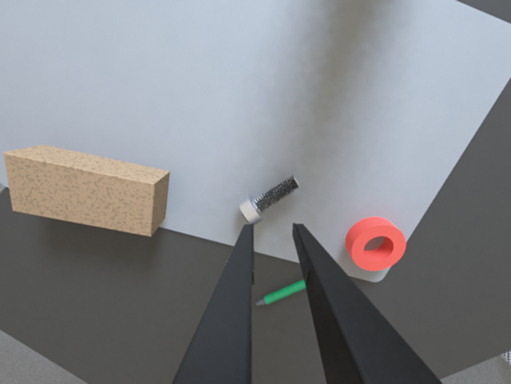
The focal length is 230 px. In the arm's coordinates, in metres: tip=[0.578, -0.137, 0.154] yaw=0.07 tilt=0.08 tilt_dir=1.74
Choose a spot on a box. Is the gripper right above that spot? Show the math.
Box: at (87, 189)
Where the gripper would land: (264, 167)
Offset right in the image ~ -0.154 m
Offset up in the image ~ -0.007 m
Image right, in the arm's axes = (cos(yaw), sin(yaw)) = (cos(0.07), sin(0.07)) = (0.998, 0.070)
Image up, in the arm's axes = (-sin(yaw), cos(yaw)) = (-0.070, 0.998)
Move = offset right * image right + offset up * image up = -0.154 * (0.998, 0.070) + (-0.007) * (-0.070, 0.998) = (-0.153, -0.018) m
Target = tip + move = (0.578, -0.137) + (-0.153, -0.018) = (0.425, -0.155) m
Length of the move = sqrt((-0.153)**2 + (-0.018)**2) = 0.154 m
Lined up (within 0.02 m)? 0.154 >= 0.02, so no
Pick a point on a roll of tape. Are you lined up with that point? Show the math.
Roll of tape: at (380, 254)
Where the gripper would land: (264, 167)
Offset right in the image ~ 0.132 m
Offset up in the image ~ -0.097 m
Image right, in the arm's axes = (cos(yaw), sin(yaw)) = (cos(0.07), sin(0.07)) = (0.998, 0.070)
Image up, in the arm's axes = (-sin(yaw), cos(yaw)) = (-0.070, 0.998)
Move = offset right * image right + offset up * image up = 0.132 * (0.998, 0.070) + (-0.097) * (-0.070, 0.998) = (0.139, -0.088) m
Target = tip + move = (0.578, -0.137) + (0.139, -0.088) = (0.717, -0.225) m
Length of the move = sqrt(0.139**2 + (-0.088)**2) = 0.165 m
Lined up (within 0.02 m)? 0.165 >= 0.02, so no
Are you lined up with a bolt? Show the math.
Bolt: at (265, 201)
Where the gripper would land: (264, 167)
Offset right in the image ~ 0.001 m
Offset up in the image ~ -0.028 m
Image right, in the arm's axes = (cos(yaw), sin(yaw)) = (cos(0.07), sin(0.07)) = (0.998, 0.070)
Image up, in the arm's axes = (-sin(yaw), cos(yaw)) = (-0.070, 0.998)
Move = offset right * image right + offset up * image up = 0.001 * (0.998, 0.070) + (-0.028) * (-0.070, 0.998) = (0.003, -0.028) m
Target = tip + move = (0.578, -0.137) + (0.003, -0.028) = (0.581, -0.165) m
Length of the move = sqrt(0.003**2 + (-0.028)**2) = 0.028 m
Lined up (within 0.02 m)? 0.028 >= 0.02, so no
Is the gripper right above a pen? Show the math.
Pen: at (282, 293)
Where the gripper would land: (264, 167)
Offset right in the image ~ 0.024 m
Offset up in the image ~ -0.157 m
Image right, in the arm's axes = (cos(yaw), sin(yaw)) = (cos(0.07), sin(0.07)) = (0.998, 0.070)
Image up, in the arm's axes = (-sin(yaw), cos(yaw)) = (-0.070, 0.998)
Move = offset right * image right + offset up * image up = 0.024 * (0.998, 0.070) + (-0.157) * (-0.070, 0.998) = (0.035, -0.155) m
Target = tip + move = (0.578, -0.137) + (0.035, -0.155) = (0.613, -0.292) m
Length of the move = sqrt(0.035**2 + (-0.155)**2) = 0.159 m
Lined up (within 0.02 m)? 0.159 >= 0.02, so no
